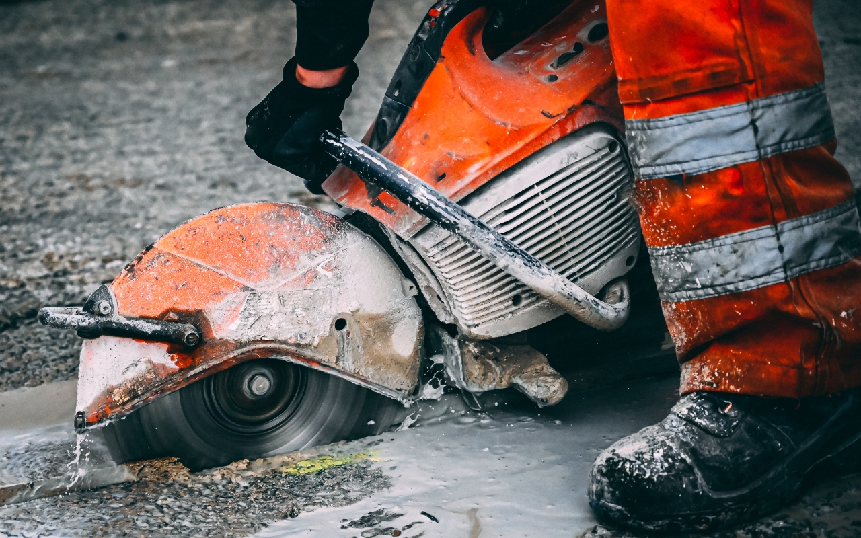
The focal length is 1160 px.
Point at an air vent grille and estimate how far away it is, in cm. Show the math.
Pixel: (547, 233)
Edge pixels: (451, 296), (629, 179)
Apparent span = sqrt((629 - 451)^2 + (296 - 179)^2) = 213 px
Actual span: about 21.5 cm
Depth = focal length * actual span / apparent span = 1160 * 21.5 / 213 = 117.1 cm
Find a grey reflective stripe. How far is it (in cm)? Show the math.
Pixel: (730, 134)
Edge pixels: (630, 153), (830, 113)
Apparent span = sqrt((830 - 630)^2 + (153 - 113)^2) = 204 px
Actual span: about 18.4 cm
Depth = focal length * actual span / apparent span = 1160 * 18.4 / 204 = 104.6 cm
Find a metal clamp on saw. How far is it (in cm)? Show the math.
Pixel: (116, 323)
Edge pixels: (40, 310), (202, 337)
Apparent span = sqrt((202 - 40)^2 + (337 - 310)^2) = 164 px
Actual span: about 15.7 cm
Depth = focal length * actual span / apparent span = 1160 * 15.7 / 164 = 111.0 cm
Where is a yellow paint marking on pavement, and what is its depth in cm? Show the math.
Pixel: (326, 463)
Edge pixels: (280, 471), (377, 452)
Apparent span = sqrt((377 - 280)^2 + (471 - 452)^2) = 99 px
Actual span: about 10.0 cm
Depth = focal length * actual span / apparent span = 1160 * 10.0 / 99 = 117.2 cm
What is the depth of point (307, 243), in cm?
118.6
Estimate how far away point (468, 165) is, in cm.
114.2
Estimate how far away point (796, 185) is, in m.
1.04
